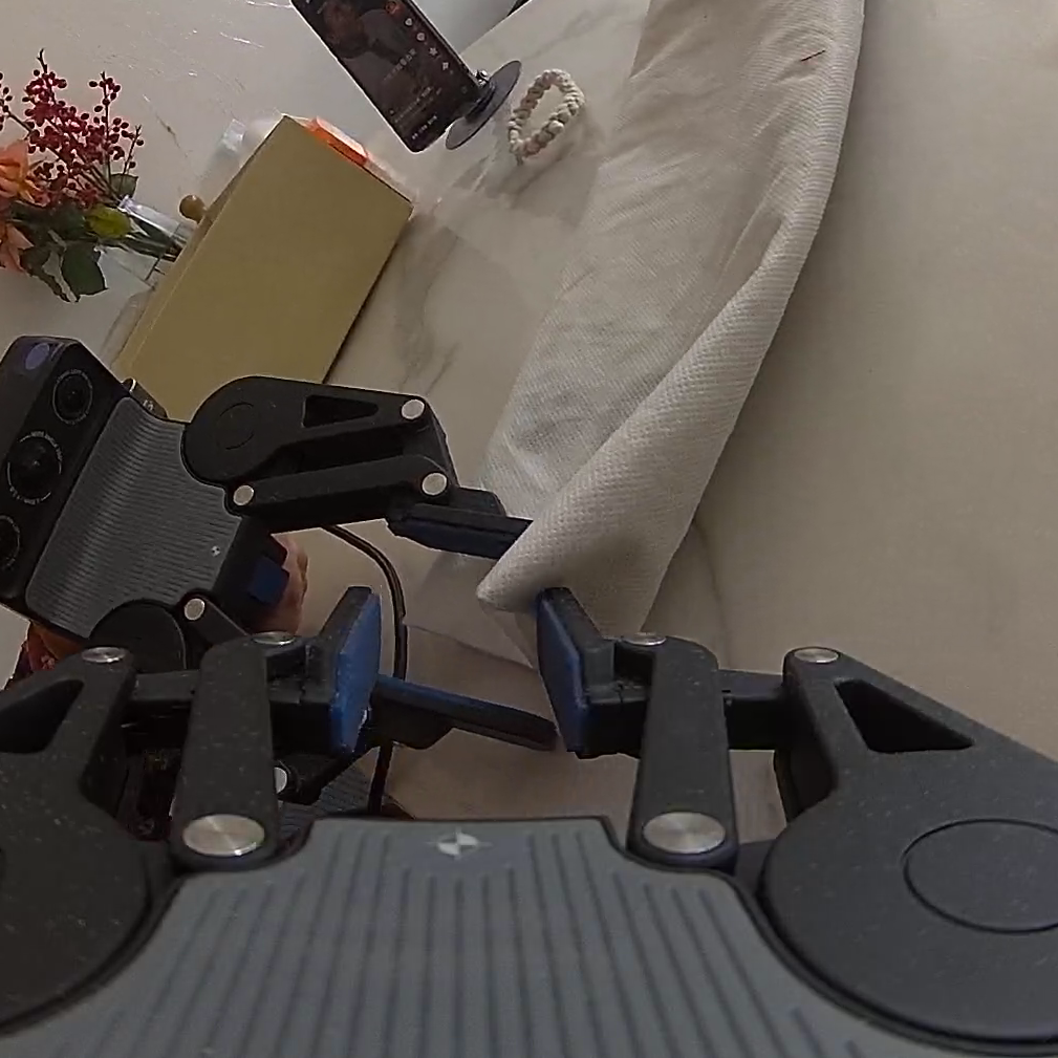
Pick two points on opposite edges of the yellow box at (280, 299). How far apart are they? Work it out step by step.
True span: about 12.1 cm
Endpoints: (190, 241), (342, 340)
Apparent span = sqrt((342 - 190)^2 + (340 - 241)^2) = 181 px
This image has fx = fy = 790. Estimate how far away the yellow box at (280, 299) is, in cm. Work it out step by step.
Depth = focal length * true span / apparent span = 790 * 12.1 / 181 = 52.8 cm
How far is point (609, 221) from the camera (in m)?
0.270
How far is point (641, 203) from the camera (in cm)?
26.0
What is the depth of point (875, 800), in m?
0.054
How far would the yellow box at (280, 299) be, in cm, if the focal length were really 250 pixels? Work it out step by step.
Depth = focal length * true span / apparent span = 250 * 12.1 / 181 = 16.7 cm
